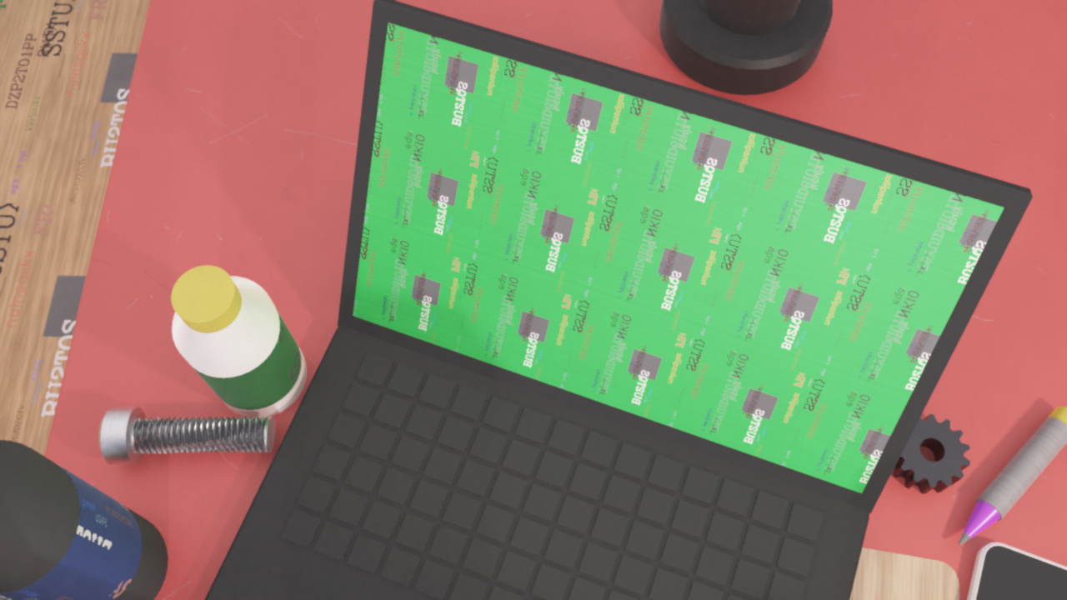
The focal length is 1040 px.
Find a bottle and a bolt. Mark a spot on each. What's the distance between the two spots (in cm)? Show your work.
Bottle: at (237, 342), depth ≈ 50.7 cm
Bolt: at (179, 435), depth ≈ 55.8 cm
Offset in the image plane ≈ 6.9 cm
Depth offset = 55.8 - 50.7 = 5.1 cm
Distance = √(offset in the image plane² + depth offset²) = √(6.9² + 5.1²) = 8.6 cm
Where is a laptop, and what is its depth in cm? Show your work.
Position in the image: (609, 338)
Opposite edges: (339, 311), (894, 467)
Size in the image = √((894 - 339)² + (467 - 311)²) = 577 px
Physical size ≈ 31.1 cm
Distance from the camera = focal length × physical size / size in the image = 1040 × 31.1 / 577 = 56.1 cm
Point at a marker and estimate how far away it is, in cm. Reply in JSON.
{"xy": [1019, 474], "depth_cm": 55.2}
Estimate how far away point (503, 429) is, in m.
0.565
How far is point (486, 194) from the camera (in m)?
0.523
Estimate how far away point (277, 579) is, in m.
0.535
